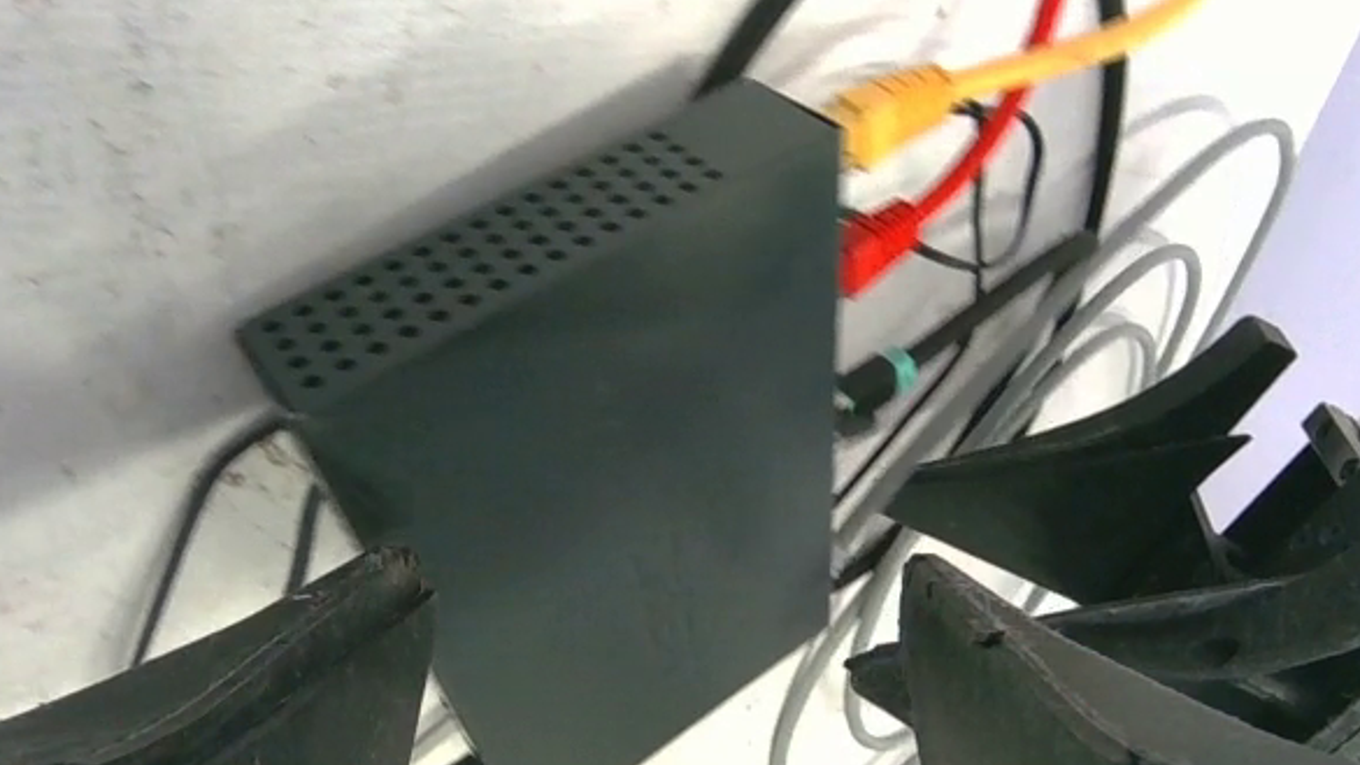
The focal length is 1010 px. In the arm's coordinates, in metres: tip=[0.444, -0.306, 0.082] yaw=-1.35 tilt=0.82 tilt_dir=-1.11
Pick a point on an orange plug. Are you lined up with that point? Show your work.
Orange plug: at (877, 105)
Where the gripper would land, going straight down: (523, 467)
Error right in the picture: about 0.083 m
Error up in the picture: about 0.039 m
Picture right, in the arm's axes = (cos(yaw), sin(yaw)) = (cos(-1.35), sin(-1.35)) = (0.219, -0.976)
Picture up, in the arm's axes = (-sin(yaw), cos(yaw)) = (0.976, 0.219)
Move = error right * picture right + error up * picture up = 0.083 * (0.219, -0.976) + 0.039 * (0.976, 0.219) = (0.056, -0.072) m
Goal = tip + move = (0.444, -0.306) + (0.056, -0.072) = (0.500, -0.378) m
Distance to move = sqrt(0.056^2 + (-0.072)^2) = 0.091 m
Lined up (within 0.02 m)? 0.091 >= 0.02, so no
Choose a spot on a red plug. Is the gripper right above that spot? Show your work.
Red plug: at (877, 245)
Where the gripper would land, going straight down: (523, 467)
Error right in the picture: about 0.093 m
Error up in the picture: about 0.006 m
Picture right, in the arm's axes = (cos(yaw), sin(yaw)) = (cos(-1.35), sin(-1.35)) = (0.219, -0.976)
Picture up, in the arm's axes = (-sin(yaw), cos(yaw)) = (0.976, 0.219)
Move = error right * picture right + error up * picture up = 0.093 * (0.219, -0.976) + 0.006 * (0.976, 0.219) = (0.026, -0.089) m
Goal = tip + move = (0.444, -0.306) + (0.026, -0.089) = (0.470, -0.395) m
Distance to move = sqrt(0.026^2 + (-0.089)^2) = 0.093 m
Lined up (within 0.02 m)? 0.093 >= 0.02, so no
